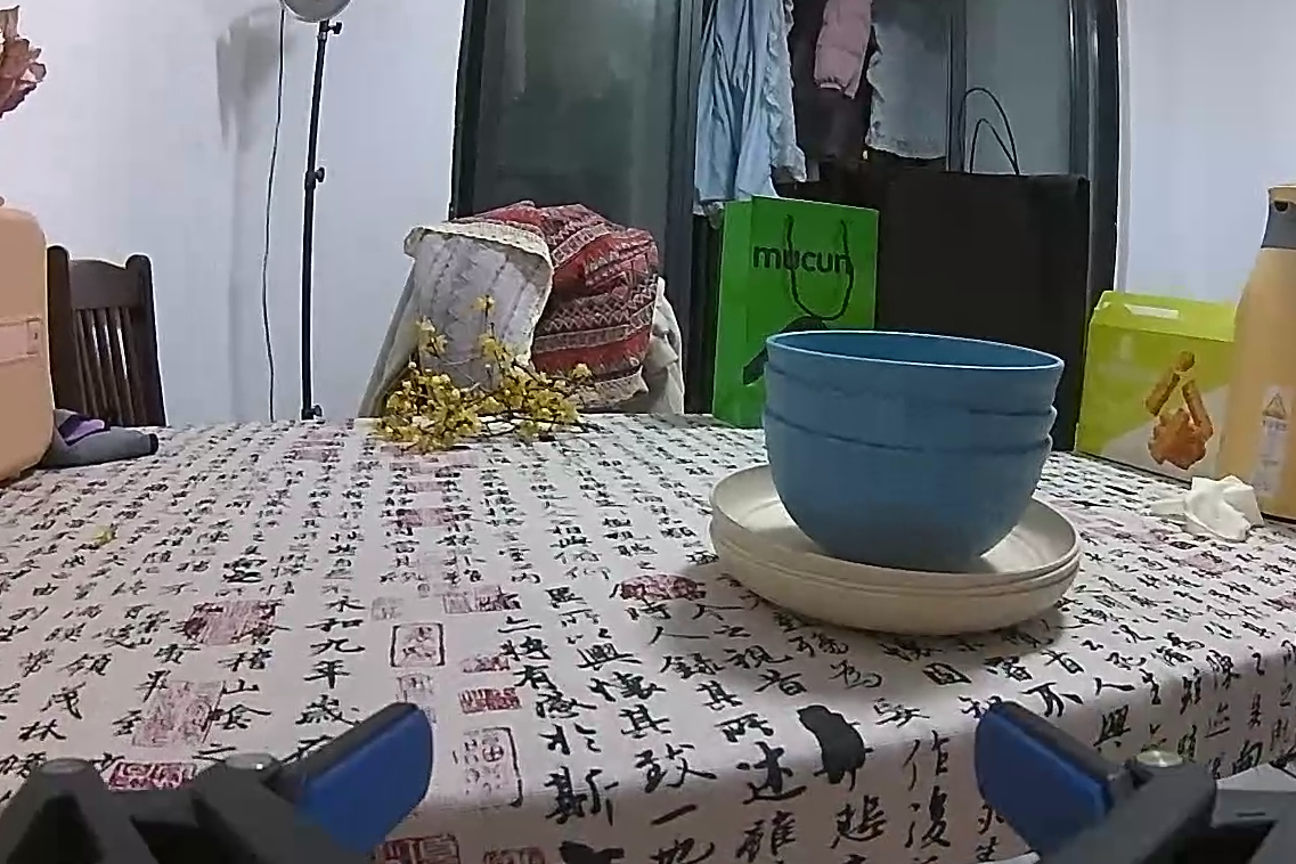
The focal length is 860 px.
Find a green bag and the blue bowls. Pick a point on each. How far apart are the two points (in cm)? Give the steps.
Green bag: pixel (797, 301), depth ≈ 99.0 cm
Blue bowls: pixel (911, 455), depth ≈ 36.6 cm
Offset in the image plane ≈ 21.7 cm
Depth offset = 99.0 - 36.6 = 62.4 cm
Straight-line distance = √(offset in the image plane² + depth offset²) = √(21.7² + 62.4²) = 66.1 cm
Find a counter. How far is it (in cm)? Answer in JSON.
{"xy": [282, 609], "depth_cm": 37.9}
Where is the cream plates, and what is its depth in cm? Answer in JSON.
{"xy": [897, 580], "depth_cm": 36.6}
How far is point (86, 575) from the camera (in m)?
0.39
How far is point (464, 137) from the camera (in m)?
2.17
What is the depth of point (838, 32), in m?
2.89
